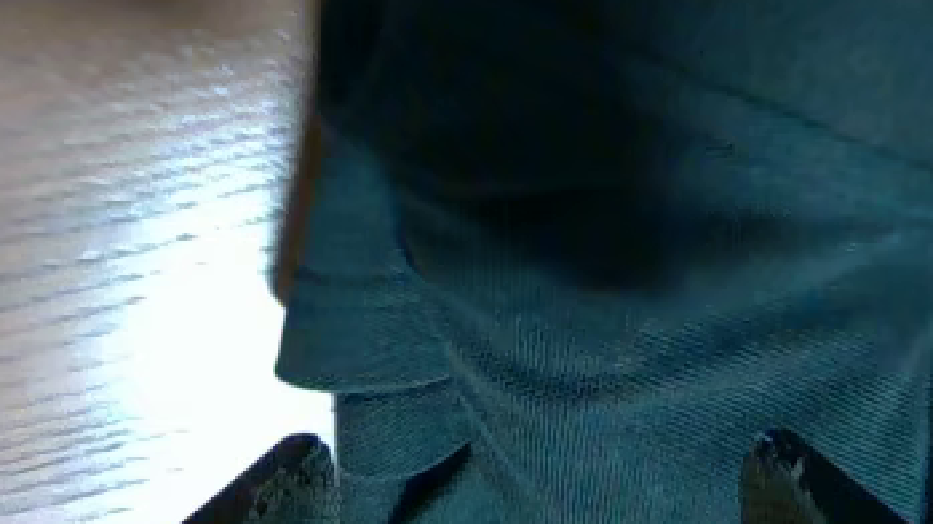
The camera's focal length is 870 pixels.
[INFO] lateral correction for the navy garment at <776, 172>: 3.6 cm to the right
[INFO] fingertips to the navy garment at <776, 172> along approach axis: 4.6 cm
